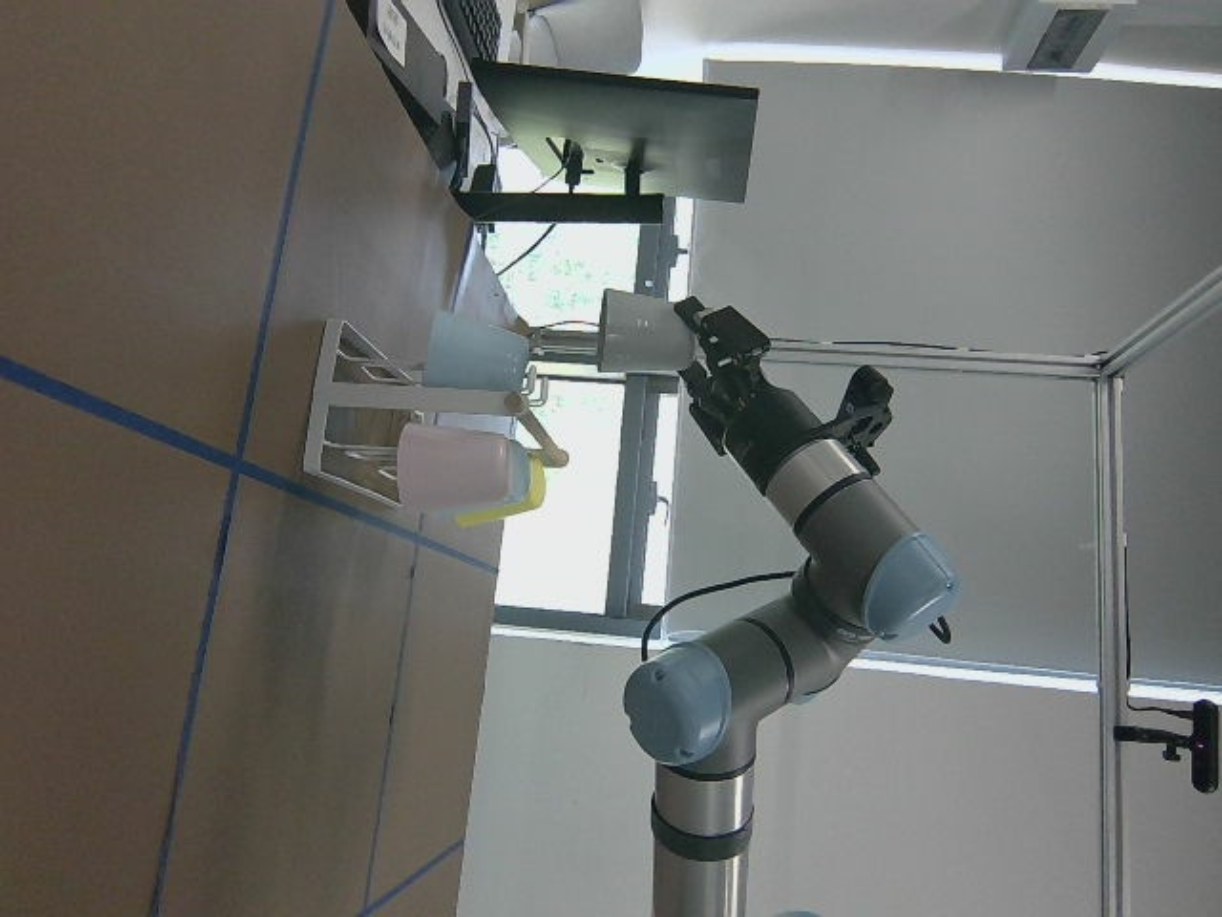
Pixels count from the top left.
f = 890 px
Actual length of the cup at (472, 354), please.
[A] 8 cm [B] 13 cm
[A]
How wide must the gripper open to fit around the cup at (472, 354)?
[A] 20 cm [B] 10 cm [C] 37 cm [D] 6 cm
[D]
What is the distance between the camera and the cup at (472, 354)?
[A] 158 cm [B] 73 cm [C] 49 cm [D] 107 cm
[B]
